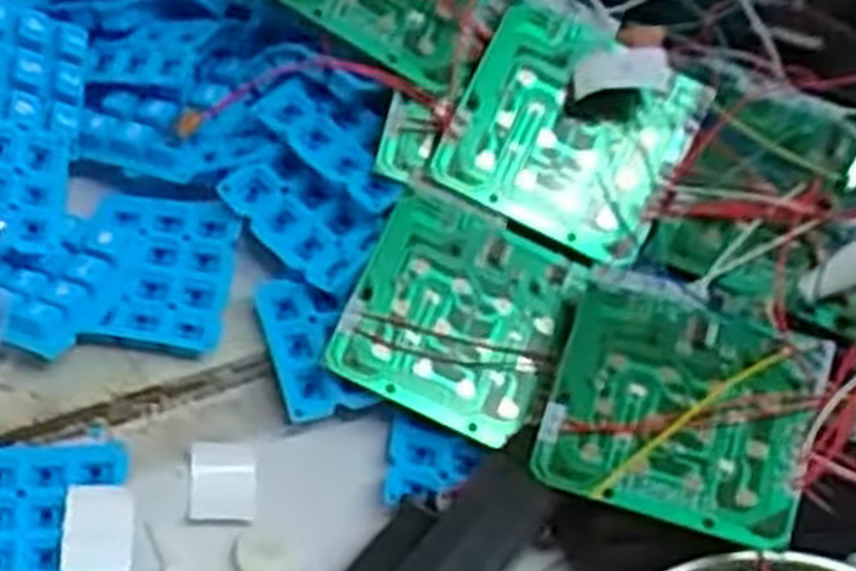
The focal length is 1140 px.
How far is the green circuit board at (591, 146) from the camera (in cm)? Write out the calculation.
Edges: (468, 80), (667, 181)
True span ≈ 7.2 cm
Apparent span = √((667 - 468)² + (181 - 80)²) = 223 px
Distance = focal length × true span / apparent span = 1140 × 7.2 / 223 = 36.8 cm
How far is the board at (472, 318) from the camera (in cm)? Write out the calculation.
Edges: (359, 276), (554, 373)
True span ≈ 6.9 cm
Apparent span = √((554 - 359)² + (373 - 276)²) = 218 px
Distance = focal length × true span / apparent span = 1140 × 6.9 / 218 = 36.1 cm
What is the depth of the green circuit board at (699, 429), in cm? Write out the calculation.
Edges: (556, 371), (806, 444)
True span ≈ 7.6 cm
Apparent span = √((806 - 556)² + (444 - 371)²) = 260 px
Distance = focal length × true span / apparent span = 1140 × 7.6 / 260 = 33.3 cm
